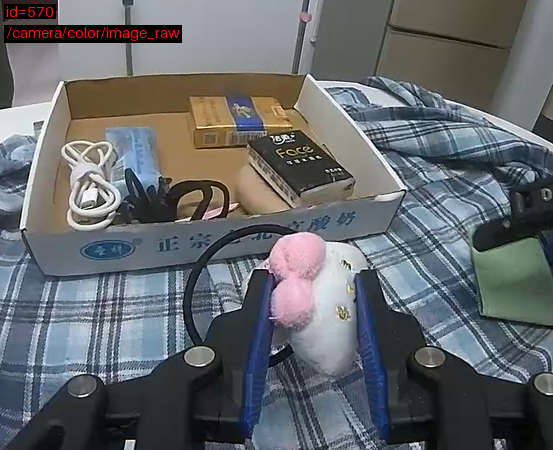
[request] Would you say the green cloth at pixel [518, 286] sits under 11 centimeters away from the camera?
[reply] nope
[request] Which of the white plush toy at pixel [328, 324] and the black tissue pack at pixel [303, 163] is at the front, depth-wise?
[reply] That's the white plush toy.
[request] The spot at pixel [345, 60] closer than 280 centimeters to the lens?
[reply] yep
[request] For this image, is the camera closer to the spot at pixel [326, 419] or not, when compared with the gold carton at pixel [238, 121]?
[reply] yep
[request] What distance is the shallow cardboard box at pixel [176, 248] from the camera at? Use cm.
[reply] I'd estimate 22.1 centimeters.
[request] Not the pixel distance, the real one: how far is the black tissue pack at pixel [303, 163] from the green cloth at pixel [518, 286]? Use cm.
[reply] About 18.0 centimeters.
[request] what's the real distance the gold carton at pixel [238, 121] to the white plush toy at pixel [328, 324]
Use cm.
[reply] The distance is about 24.7 centimeters.
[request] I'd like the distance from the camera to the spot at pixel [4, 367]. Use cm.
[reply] It's about 16.1 centimeters away.
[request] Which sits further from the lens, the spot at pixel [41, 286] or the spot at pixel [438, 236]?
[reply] It's the spot at pixel [438, 236].
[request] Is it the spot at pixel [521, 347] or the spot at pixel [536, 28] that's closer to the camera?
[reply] It looks like the spot at pixel [521, 347] is nearer.
